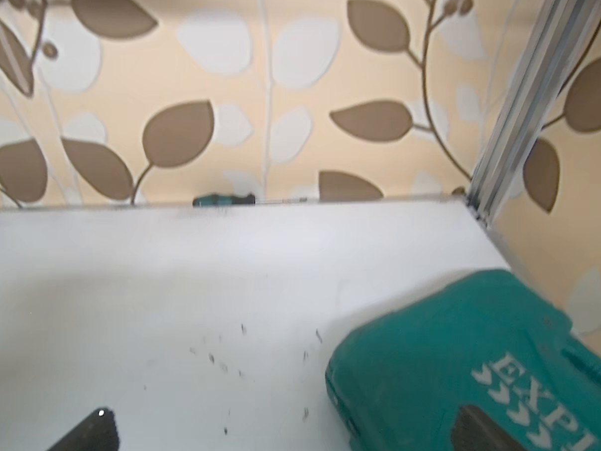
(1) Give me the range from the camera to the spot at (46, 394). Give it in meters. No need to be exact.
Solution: About 0.25 m
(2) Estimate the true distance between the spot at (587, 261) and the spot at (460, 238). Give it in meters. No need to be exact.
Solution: About 0.12 m
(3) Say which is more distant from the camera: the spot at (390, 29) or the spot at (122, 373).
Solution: The spot at (390, 29)
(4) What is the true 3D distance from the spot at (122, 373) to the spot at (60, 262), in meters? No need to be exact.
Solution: About 0.17 m
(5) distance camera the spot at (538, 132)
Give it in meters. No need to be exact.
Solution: About 0.42 m
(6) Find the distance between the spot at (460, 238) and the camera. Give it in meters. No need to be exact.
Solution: About 0.43 m
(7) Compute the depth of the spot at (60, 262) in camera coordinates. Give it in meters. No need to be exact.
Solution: About 0.36 m
